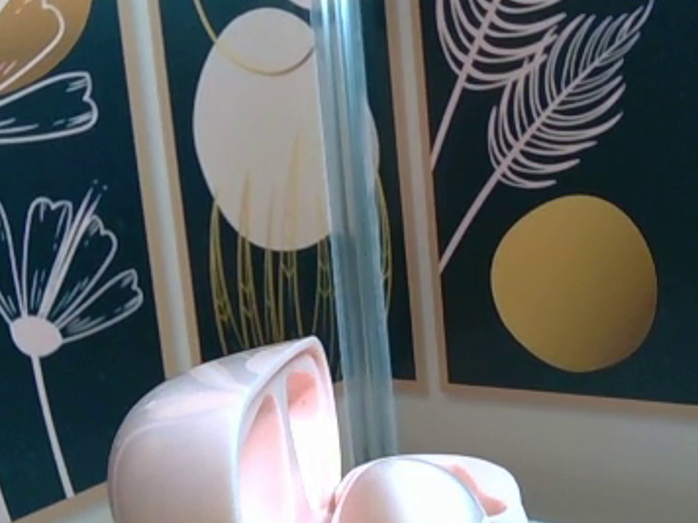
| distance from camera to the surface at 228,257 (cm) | 77.3 |
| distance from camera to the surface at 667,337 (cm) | 71.6 |
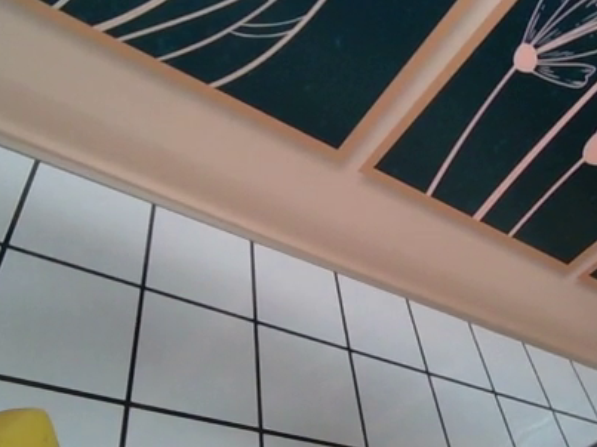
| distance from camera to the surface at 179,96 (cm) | 50.6 |
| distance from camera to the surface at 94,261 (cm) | 45.5 |
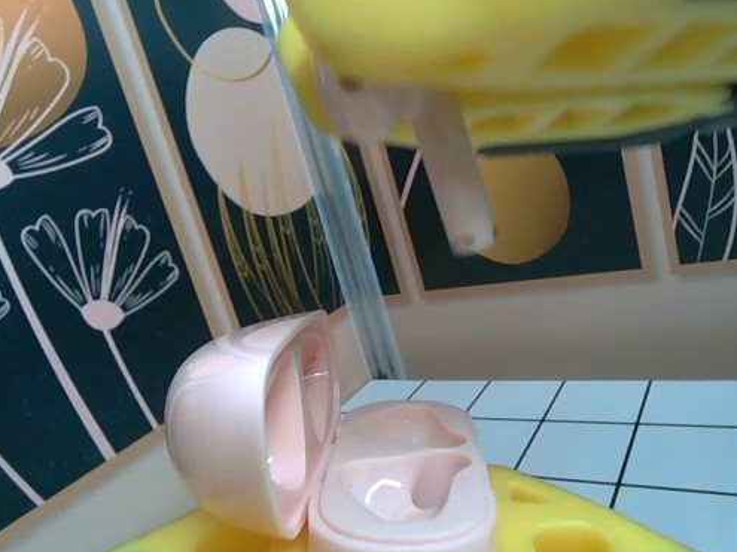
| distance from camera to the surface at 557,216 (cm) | 73.1 |
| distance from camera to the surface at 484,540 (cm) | 5.7 |
